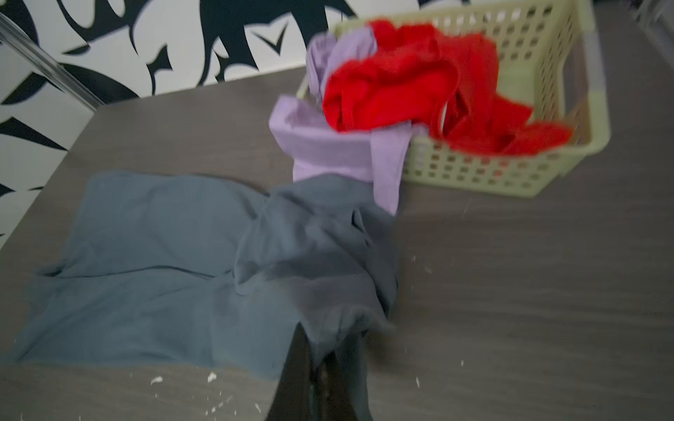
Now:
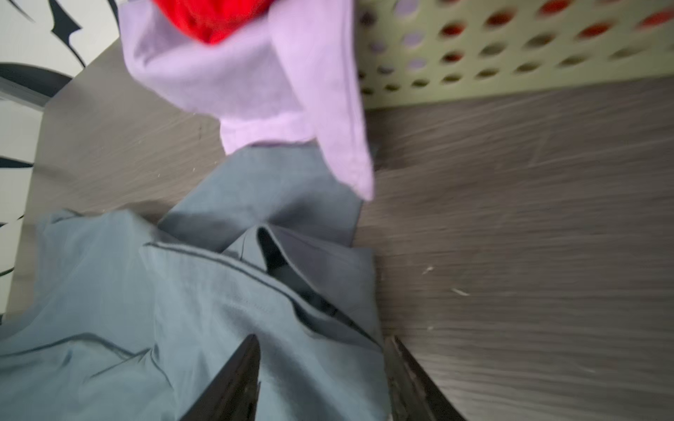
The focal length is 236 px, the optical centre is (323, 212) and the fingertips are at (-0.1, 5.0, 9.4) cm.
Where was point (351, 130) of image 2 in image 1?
[394, 182]
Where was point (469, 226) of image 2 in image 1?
[434, 240]
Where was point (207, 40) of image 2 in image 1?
[339, 130]
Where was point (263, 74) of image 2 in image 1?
[351, 149]
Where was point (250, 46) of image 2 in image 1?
[356, 139]
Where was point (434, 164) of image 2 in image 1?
[418, 210]
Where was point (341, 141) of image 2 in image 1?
[387, 185]
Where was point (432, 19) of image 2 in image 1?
[429, 152]
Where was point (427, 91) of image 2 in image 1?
[420, 177]
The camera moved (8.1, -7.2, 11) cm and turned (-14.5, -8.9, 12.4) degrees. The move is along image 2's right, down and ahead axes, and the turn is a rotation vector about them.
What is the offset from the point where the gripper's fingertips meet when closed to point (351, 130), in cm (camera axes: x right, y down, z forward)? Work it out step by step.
Same point in image 1: (394, 182)
Lens distortion: small
Corrected for the turn = (394, 182) rotated by (14.5, 8.9, -12.4) degrees = (427, 93)
Shift in x = 427 - 351 = 76 px
Pixels from centre = 427 - 323 = 104 px
Depth = (focal length * move right - pixels from centre * move ahead) / shift = (236 * 8.1 - 104 * 11) / 76 = (1911.6 - 1144) / 76 = 767.6 / 76 = 10.1 cm
Right of the camera: about 1.2 cm
Down from the camera: about -3.3 cm
Offset = (right, down, depth) - fingertips = (1.2, -3.3, 10.1) - (-0.1, 5.0, 9.4) = (1.3, -8.3, 0.7) cm
Between the fingers? no
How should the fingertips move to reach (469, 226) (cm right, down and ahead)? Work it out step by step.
Same point in image 1: (434, 240)
Lens distortion: small
Corrected for the turn = (434, 240) rotated by (14.5, 8.9, -12.4) degrees = (482, 148)
Shift in y = 148 - 226 = -78 px
Pixels from centre = 148 - 212 = -64 px
Depth = (focal length * move down - pixels from centre * move ahead) / shift = (236 * (-7.2) - (-64) * 11) / (-78) = (-1699.2 - (-704)) / (-78) = -995.2 / (-78) = 12.8 cm
Right of the camera = (x - centre x) * depth / focal length = (469 - 323) * 12.8 / 236 = 7.9 cm
Down from the camera = (y - centre y) * depth / focal length = (226 - 212) * 12.8 / 236 = 0.8 cm
Offset = (right, down, depth) - fingertips = (7.9, 0.8, 12.8) - (-0.1, 5.0, 9.4) = (8.0, -4.2, 3.4) cm
Between the fingers? no
